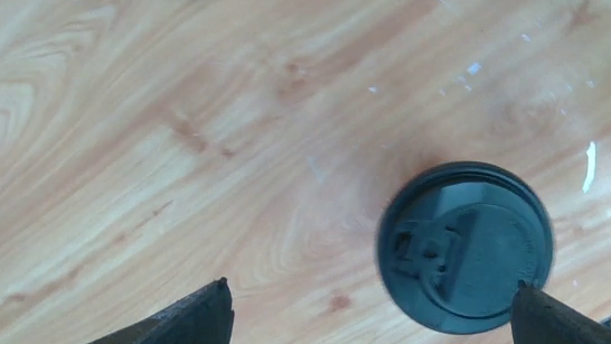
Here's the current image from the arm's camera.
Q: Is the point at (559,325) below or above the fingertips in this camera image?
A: In the camera image, the point at (559,325) is below the fingertips.
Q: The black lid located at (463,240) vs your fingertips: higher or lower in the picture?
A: The black lid located at (463,240) is higher in the picture.
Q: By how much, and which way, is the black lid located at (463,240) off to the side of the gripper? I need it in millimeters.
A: The horizontal offset in the image from the tool tip to the black lid located at (463,240) is 44 mm to the right.
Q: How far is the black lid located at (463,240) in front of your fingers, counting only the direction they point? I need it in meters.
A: To be level with the black lid located at (463,240), the gripper must still advance 0.065 m.
